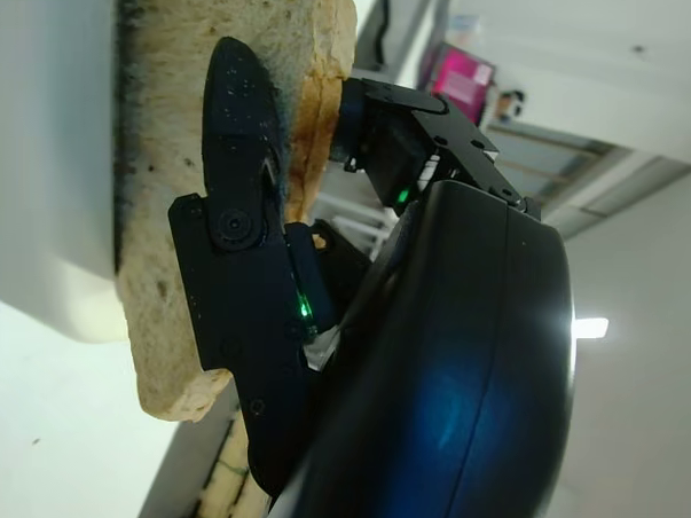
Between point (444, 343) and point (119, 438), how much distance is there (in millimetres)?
510

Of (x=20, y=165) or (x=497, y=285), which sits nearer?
(x=497, y=285)

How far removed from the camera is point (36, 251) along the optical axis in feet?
0.358

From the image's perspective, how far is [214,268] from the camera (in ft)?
0.241

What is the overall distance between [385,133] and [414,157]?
1.4cm

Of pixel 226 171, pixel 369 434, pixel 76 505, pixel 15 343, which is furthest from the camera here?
pixel 76 505

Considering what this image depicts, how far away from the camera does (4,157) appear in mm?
96

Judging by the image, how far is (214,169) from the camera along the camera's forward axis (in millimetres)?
77

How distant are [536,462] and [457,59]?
164.0 centimetres

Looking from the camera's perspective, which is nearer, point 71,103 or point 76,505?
point 71,103

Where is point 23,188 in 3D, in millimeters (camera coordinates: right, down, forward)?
(-99, -22, 100)

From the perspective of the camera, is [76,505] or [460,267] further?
[76,505]

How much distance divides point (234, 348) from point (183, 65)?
9.0 cm

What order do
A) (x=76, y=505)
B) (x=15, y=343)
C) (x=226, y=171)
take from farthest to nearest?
(x=76, y=505) → (x=15, y=343) → (x=226, y=171)

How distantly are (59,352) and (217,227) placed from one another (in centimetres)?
33.1

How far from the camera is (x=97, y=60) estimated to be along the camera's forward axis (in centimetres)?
9.6

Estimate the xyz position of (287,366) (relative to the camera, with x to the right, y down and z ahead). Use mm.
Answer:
(-12, 22, 70)

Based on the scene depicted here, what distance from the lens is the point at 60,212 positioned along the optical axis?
0.105 metres

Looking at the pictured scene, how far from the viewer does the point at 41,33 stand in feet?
0.273

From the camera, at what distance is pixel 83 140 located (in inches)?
3.96

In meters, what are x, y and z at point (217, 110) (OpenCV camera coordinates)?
(-0.031, -0.036, 0.081)

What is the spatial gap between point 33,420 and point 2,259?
27.6 centimetres

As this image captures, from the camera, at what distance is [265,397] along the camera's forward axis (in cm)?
7.0
